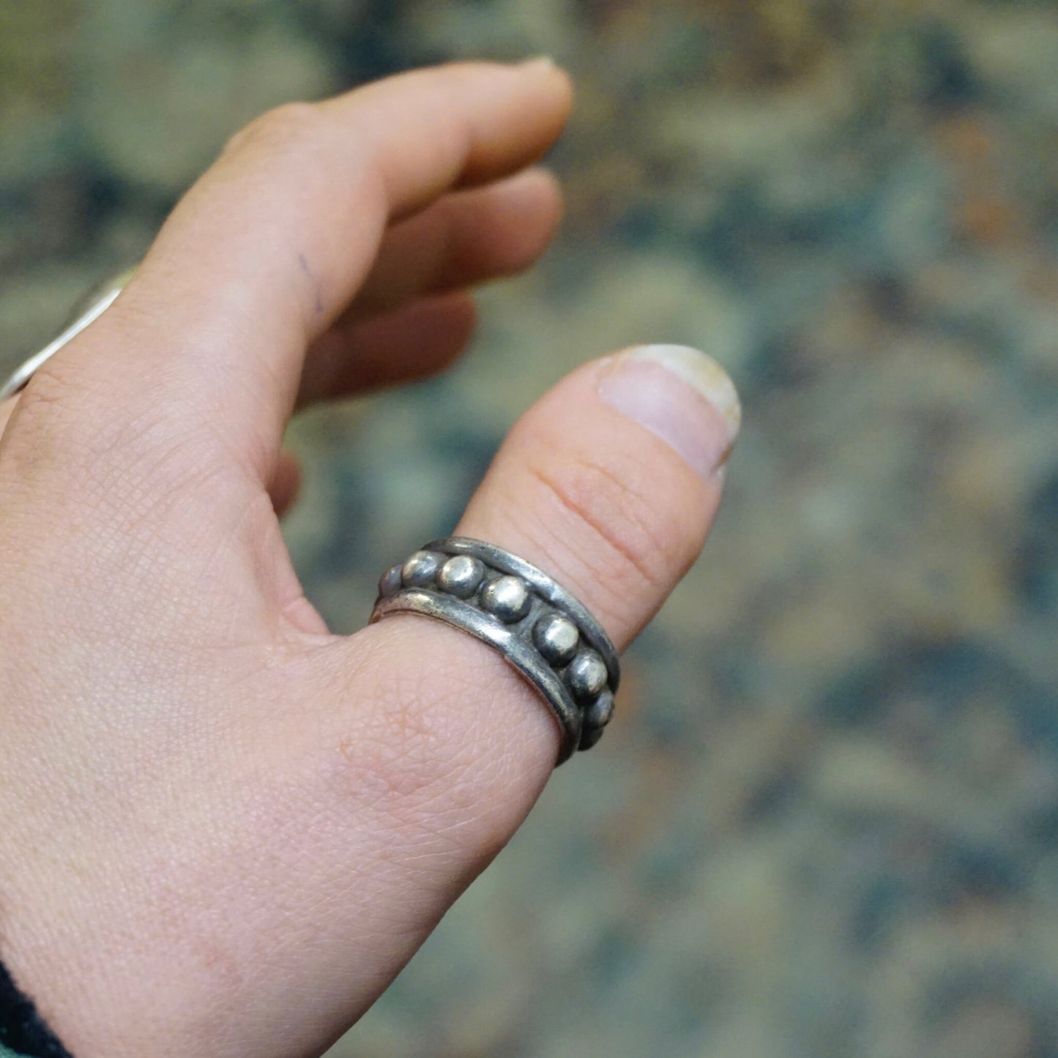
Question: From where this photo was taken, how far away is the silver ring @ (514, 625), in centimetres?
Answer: ~15.3 centimetres.

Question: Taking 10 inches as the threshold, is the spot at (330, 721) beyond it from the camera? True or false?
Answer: False.

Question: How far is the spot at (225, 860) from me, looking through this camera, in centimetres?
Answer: ~14.4 centimetres.

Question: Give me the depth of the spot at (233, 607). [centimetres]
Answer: ~15.2 centimetres.

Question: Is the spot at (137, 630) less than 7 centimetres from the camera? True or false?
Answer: False.

